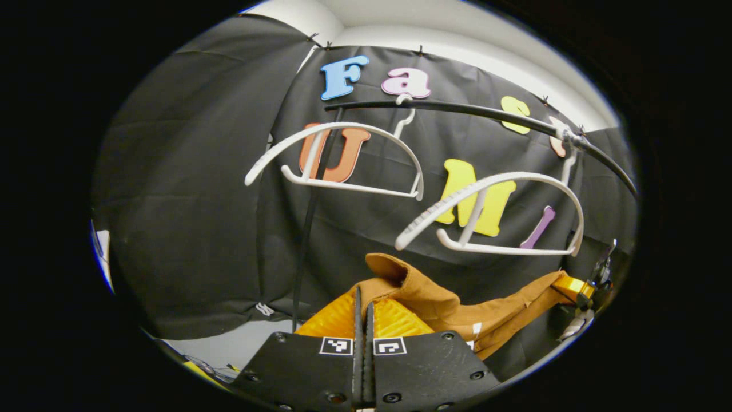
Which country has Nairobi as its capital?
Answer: Nairobi is the capital of Kenya.
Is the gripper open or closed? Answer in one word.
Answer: Closed
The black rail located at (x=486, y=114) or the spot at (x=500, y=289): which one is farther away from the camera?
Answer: the spot at (x=500, y=289)
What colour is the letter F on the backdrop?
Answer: Blue
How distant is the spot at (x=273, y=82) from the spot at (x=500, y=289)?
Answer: Close to 151.6 centimetres.
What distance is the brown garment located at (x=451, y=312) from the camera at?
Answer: 13.6 centimetres.
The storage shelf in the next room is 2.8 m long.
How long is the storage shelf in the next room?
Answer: 2.8 m
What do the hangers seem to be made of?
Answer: White plastic
